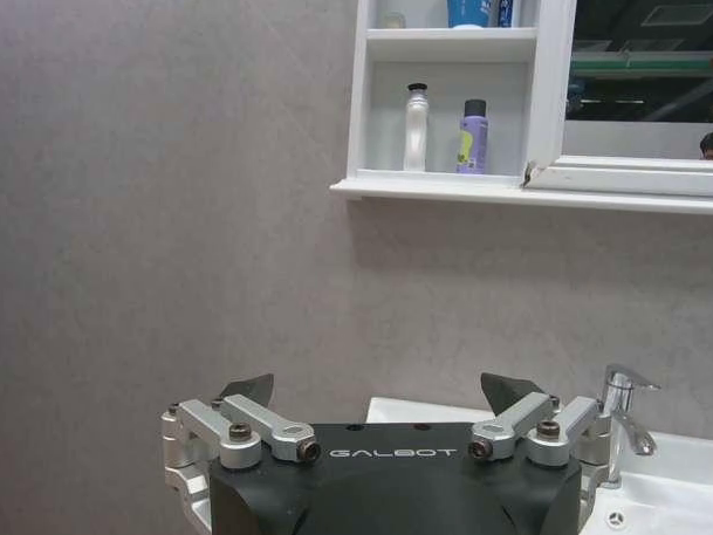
Check the photo: how much farther is point [60, 57] than point [603, 162]?
[A] 288 mm
[B] 34 mm
[C] 141 mm
[D] 69 mm
=> A
Check the photo: how much farther is point [57, 364] than point [552, 272]?
[A] 30 mm
[B] 107 mm
[C] 57 mm
[D] 202 mm
=> D
Check the photo: how much farther is point [378, 304] than point [532, 56]?
[A] 128 mm
[B] 223 mm
[C] 388 mm
[D] 74 mm
=> A
So how far away from us is point [602, 382] in this picture?
[A] 789 mm
[B] 524 mm
=> A
